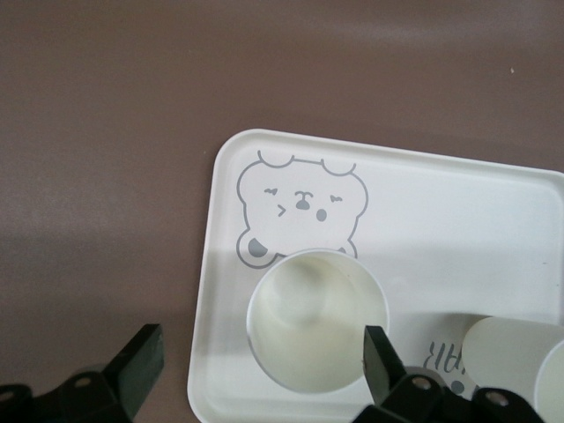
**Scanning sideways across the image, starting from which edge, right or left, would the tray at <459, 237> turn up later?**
left

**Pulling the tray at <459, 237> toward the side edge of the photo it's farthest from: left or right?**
left

